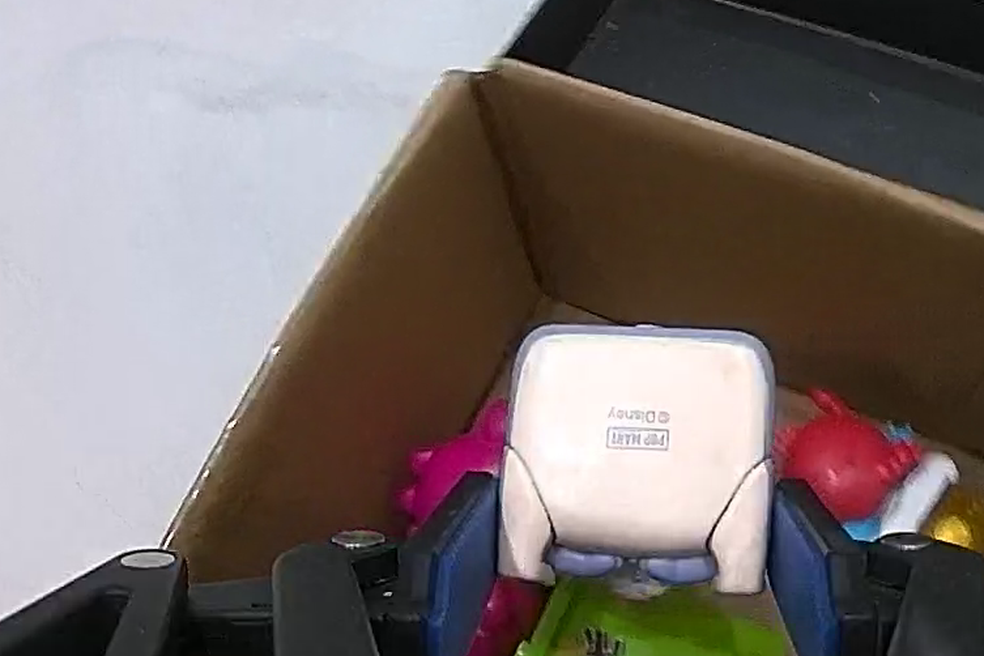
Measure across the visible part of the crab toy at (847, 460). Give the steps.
Real size: about 2.5 cm
Edges: (801, 425), (889, 491)
Size in pixels = sqrt((889 - 801)^2 + (491 - 425)^2) = 110 px
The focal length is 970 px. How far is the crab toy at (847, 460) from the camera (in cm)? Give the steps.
Distance from the camera = focal length * real size / size in pixels = 970 * 2.5 / 110 = 22.0 cm
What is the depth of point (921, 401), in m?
0.222
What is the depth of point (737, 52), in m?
0.313
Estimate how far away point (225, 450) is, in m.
0.154
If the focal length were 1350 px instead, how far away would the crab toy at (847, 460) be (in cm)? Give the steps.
Distance from the camera = focal length * real size / size in pixels = 1350 * 2.5 / 110 = 30.7 cm
